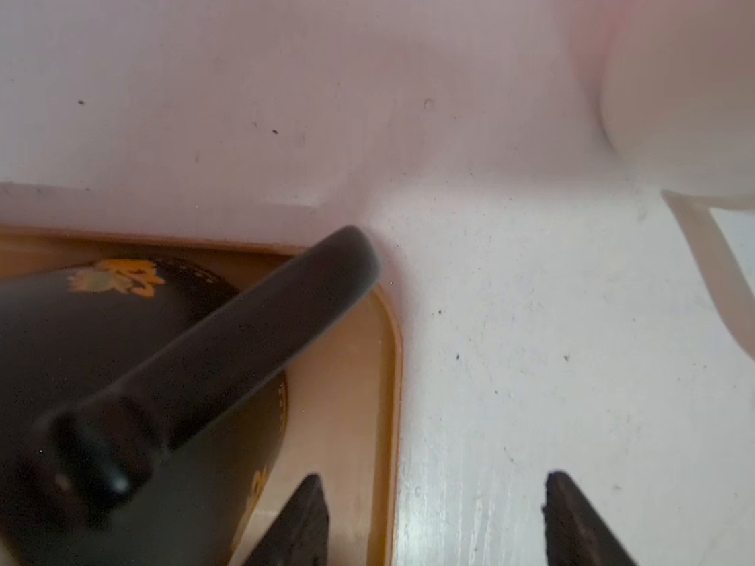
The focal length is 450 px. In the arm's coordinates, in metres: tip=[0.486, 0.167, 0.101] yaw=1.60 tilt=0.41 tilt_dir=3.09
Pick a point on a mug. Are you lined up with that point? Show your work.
Mug: at (48, 420)
Spot straight below the gripper: (415, 367)
Offset right in the image ≈ -0.060 m
Offset up in the image ≈ 0.025 m (measured parallel to the ground, though from here the point appears below the landing spot)
Image right, in the arm's axes = (cos(yaw), sin(yaw)) = (cos(1.60), sin(1.60)) = (-0.029, 1.000)
Image up, in the arm's axes = (-sin(yaw), cos(yaw)) = (-1.000, -0.029)
Move = offset right * image right + offset up * image up = -0.060 * (-0.029, 1.000) + 0.025 * (-1.000, -0.029) = (-0.023, -0.061) m
New position = tip + move = (0.486, 0.167) + (-0.023, -0.061) = (0.463, 0.106) m
Distance to move = sqrt((-0.023)^2 + (-0.061)^2) = 0.065 m
Lined up (within 0.02 m)? 0.065 >= 0.02, so no
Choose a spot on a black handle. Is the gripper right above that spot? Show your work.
Black handle: at (106, 439)
Spot straight below the gripper: (415, 367)
Offset right in the image ≈ -0.051 m
Offset up in the image ≈ 0.023 m (measured parallel to the ground, though from here the point appears below the landing spot)
Image right, in the arm's axes = (cos(yaw), sin(yaw)) = (cos(1.60), sin(1.60)) = (-0.029, 1.000)
Image up, in the arm's axes = (-sin(yaw), cos(yaw)) = (-1.000, -0.029)
Move = offset right * image right + offset up * image up = -0.051 * (-0.029, 1.000) + 0.023 * (-1.000, -0.029) = (-0.022, -0.052) m
New position = tip + move = (0.486, 0.167) + (-0.022, -0.052) = (0.464, 0.115) m
Distance to move = sqrt((-0.022)^2 + (-0.052)^2) = 0.056 m
Lined up (within 0.02 m)? 0.056 >= 0.02, so no
